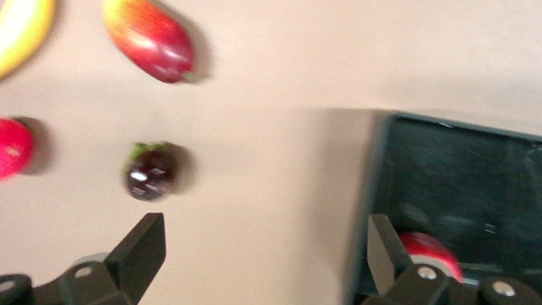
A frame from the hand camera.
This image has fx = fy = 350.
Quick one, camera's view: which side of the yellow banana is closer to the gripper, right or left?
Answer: Right.
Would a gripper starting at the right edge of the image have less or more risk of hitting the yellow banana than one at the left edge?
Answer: Less.
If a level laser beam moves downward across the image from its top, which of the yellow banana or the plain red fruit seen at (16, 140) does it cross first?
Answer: The yellow banana.
